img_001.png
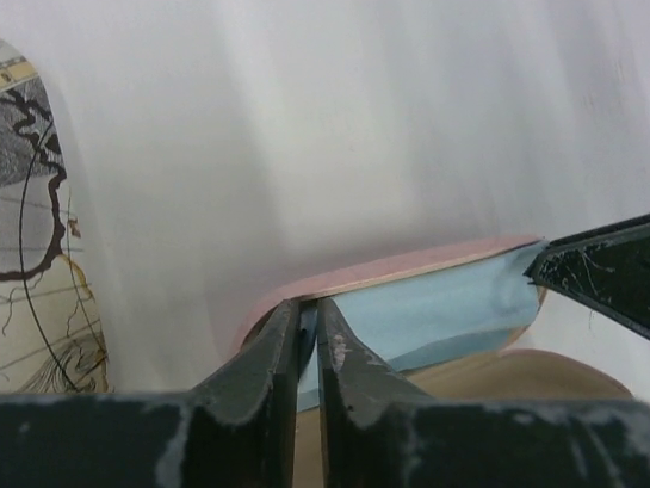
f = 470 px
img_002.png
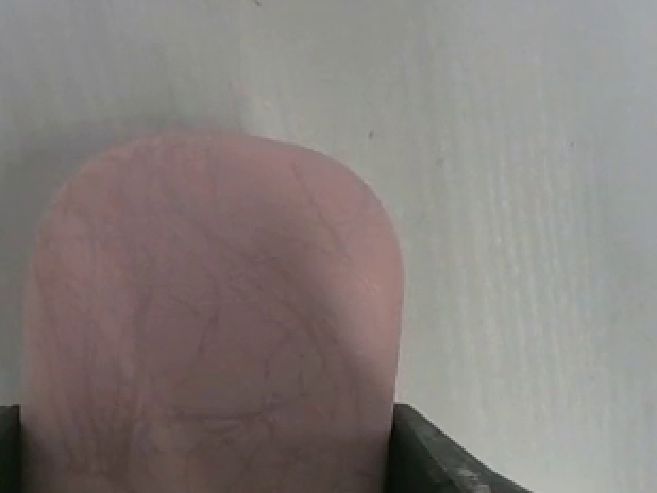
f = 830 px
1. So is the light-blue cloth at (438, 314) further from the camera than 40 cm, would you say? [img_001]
no
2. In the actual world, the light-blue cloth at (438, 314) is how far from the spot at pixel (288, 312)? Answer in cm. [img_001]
8.0
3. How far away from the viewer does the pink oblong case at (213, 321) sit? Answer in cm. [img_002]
11.8
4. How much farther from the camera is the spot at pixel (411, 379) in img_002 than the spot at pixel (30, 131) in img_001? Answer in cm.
5.0
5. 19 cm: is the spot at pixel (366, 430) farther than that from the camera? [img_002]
no
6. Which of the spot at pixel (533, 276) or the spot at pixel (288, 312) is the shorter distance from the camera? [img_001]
spot at pixel (288, 312)
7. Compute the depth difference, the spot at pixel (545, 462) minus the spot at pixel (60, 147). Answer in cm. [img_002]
5.0
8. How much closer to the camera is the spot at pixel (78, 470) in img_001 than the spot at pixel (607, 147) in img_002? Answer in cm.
15.5
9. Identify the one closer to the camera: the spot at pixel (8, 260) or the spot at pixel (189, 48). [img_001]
spot at pixel (8, 260)
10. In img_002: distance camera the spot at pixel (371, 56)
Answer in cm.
16.3
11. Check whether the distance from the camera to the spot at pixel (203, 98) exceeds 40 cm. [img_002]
no
